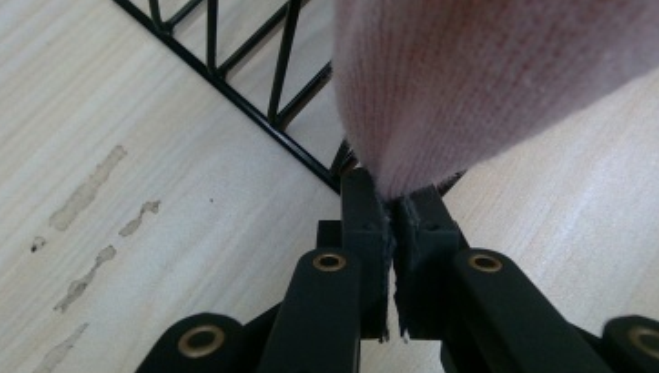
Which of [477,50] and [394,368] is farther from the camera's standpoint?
[394,368]

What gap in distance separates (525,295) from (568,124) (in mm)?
114

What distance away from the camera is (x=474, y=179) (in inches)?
5.77

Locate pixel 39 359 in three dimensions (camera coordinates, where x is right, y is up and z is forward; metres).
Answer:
(-0.102, -0.061, 0.144)

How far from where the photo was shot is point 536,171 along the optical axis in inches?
5.72

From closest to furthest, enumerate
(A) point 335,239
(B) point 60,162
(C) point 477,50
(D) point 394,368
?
(C) point 477,50
(A) point 335,239
(D) point 394,368
(B) point 60,162

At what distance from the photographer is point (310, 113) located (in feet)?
0.511

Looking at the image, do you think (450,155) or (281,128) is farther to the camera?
(281,128)

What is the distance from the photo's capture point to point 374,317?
3.19 inches

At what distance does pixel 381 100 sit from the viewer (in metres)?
0.081

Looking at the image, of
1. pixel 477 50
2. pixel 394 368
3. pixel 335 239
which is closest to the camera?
pixel 477 50

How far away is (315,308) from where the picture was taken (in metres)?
0.061

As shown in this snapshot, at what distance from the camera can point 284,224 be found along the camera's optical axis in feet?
0.485

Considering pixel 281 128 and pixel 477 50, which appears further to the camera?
pixel 281 128

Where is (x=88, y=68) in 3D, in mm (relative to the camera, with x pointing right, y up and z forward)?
(-100, 49, 166)

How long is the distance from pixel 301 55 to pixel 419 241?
0.110 meters

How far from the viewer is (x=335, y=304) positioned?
0.062 metres

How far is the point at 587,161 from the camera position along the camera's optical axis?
14.5 centimetres

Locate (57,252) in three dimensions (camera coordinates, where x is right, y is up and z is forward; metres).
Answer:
(-0.102, -0.024, 0.151)

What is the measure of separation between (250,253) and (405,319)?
7.8 centimetres

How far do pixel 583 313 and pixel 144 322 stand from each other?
15.5 cm

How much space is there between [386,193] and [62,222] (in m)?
0.130
